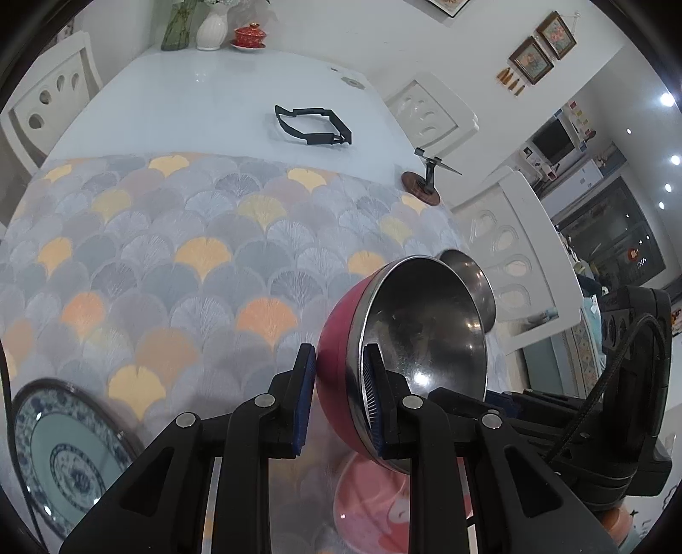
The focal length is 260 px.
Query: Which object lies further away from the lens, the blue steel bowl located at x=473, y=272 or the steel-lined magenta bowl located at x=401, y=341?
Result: The blue steel bowl, by depth.
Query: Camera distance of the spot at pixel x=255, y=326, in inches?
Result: Roughly 9.2 in.
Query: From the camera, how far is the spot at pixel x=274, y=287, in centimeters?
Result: Looks like 25.9 cm.
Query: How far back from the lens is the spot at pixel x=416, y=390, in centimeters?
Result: It's 16.3 cm away.
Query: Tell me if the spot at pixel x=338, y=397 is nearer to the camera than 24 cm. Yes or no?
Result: Yes
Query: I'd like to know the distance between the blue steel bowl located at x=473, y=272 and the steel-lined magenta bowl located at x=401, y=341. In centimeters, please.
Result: Straight line: 21.8 cm.
